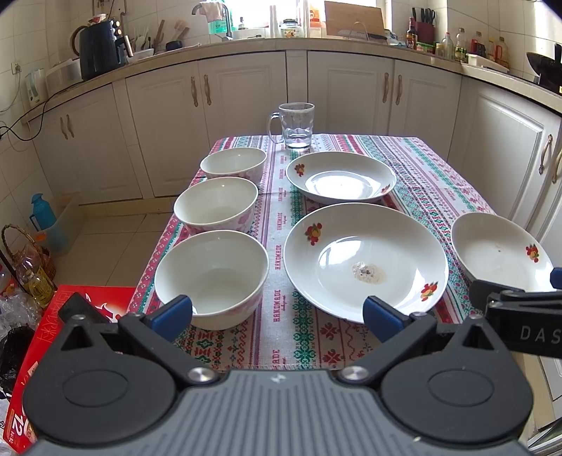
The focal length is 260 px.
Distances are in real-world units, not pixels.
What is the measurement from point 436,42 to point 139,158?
5.762ft

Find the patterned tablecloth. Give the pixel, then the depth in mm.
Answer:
[432, 175], 452 mm

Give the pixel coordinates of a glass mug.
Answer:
(295, 126)

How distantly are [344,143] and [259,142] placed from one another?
20.7 cm

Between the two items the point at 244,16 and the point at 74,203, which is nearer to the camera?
the point at 244,16

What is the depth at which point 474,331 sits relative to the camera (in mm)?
68

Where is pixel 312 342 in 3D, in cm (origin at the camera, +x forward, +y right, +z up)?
(21.9, 3.0, -9.5)

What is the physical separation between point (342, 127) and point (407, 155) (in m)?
0.618

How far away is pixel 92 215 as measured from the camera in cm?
136.4

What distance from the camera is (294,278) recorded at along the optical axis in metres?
0.251

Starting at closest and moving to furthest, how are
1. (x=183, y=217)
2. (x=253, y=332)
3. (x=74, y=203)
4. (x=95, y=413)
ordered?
(x=95, y=413), (x=253, y=332), (x=183, y=217), (x=74, y=203)

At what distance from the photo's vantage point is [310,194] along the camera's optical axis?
36.7 centimetres

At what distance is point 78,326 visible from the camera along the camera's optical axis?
7.4cm

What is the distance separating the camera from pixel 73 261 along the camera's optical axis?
3.562 feet

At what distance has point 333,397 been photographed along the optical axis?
0.047 m

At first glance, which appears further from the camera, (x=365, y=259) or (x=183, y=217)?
(x=183, y=217)

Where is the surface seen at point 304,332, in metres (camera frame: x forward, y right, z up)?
(0.228, 0.024, -0.088)

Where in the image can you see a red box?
(46, 336)

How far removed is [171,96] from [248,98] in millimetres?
347

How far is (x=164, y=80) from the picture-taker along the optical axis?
91.7cm

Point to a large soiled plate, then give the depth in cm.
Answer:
(365, 260), 29.1 cm
